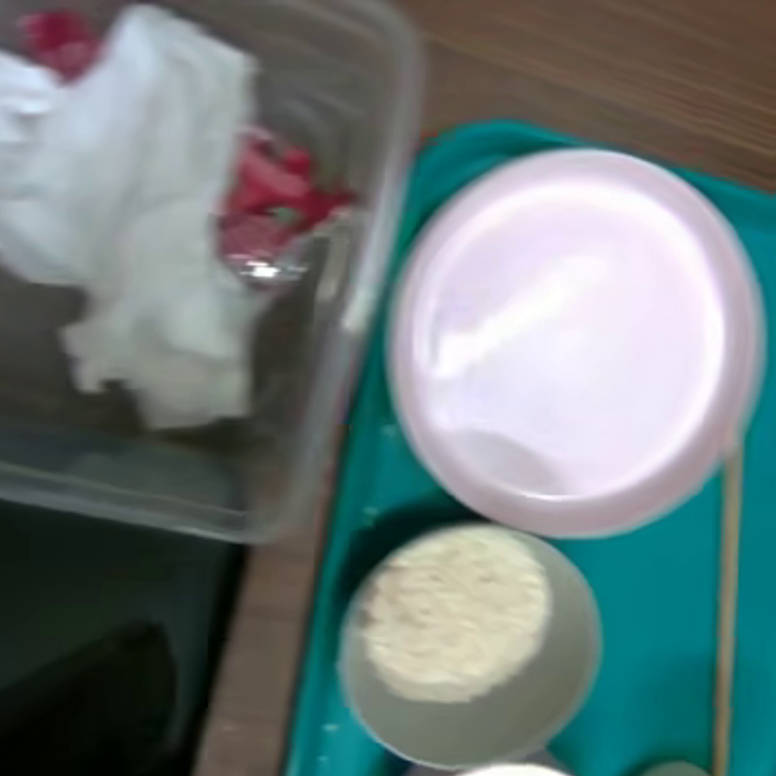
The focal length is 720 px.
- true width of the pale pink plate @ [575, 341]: 18.9 cm
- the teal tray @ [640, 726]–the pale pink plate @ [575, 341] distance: 22.4 cm
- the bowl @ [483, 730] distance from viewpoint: 36.1 cm
